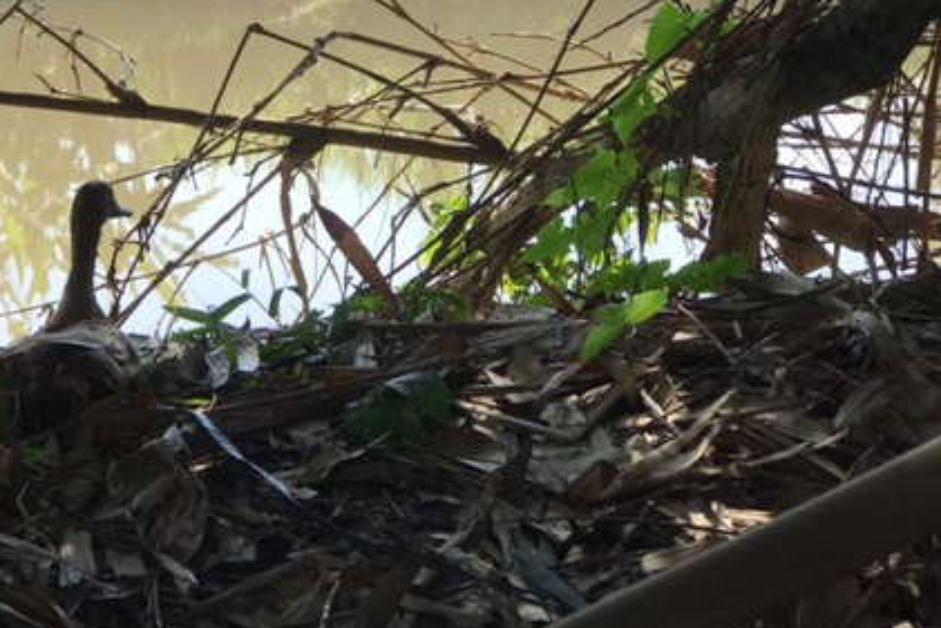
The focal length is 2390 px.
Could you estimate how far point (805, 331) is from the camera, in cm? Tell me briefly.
Along the camera's viewing axis, point (805, 331) is 350 centimetres out.
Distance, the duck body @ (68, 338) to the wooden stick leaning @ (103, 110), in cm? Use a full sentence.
The vector from the duck body @ (68, 338) to the wooden stick leaning @ (103, 110) has a length of 36 centimetres.
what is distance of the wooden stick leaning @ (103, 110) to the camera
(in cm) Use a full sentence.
The camera sees the wooden stick leaning @ (103, 110) at a depth of 362 centimetres.
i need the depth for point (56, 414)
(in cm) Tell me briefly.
Point (56, 414) sits 346 centimetres from the camera.
